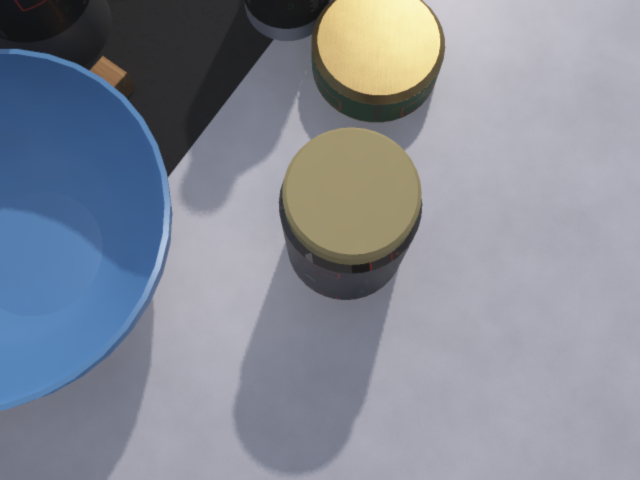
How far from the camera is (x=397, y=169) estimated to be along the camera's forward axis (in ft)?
1.045

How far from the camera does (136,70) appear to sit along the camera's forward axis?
44.8 centimetres

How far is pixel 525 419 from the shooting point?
390 millimetres

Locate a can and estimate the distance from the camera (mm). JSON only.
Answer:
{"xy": [376, 57], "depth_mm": 412}

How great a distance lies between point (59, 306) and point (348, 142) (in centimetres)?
21.1

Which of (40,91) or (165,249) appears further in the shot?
(40,91)

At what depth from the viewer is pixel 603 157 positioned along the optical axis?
432mm

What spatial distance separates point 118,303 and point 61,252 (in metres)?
0.056

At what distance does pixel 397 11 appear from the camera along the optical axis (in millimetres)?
420

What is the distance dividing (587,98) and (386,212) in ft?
0.698

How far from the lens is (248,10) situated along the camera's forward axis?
1.455 ft

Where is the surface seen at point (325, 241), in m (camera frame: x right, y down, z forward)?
(0.003, 0.001, 0.310)

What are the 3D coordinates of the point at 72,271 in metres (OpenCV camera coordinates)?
(-0.153, 0.020, 0.409)

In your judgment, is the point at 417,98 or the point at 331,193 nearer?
the point at 331,193

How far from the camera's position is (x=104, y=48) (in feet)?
1.485

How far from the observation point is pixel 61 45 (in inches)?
16.56

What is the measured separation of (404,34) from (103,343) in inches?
10.21
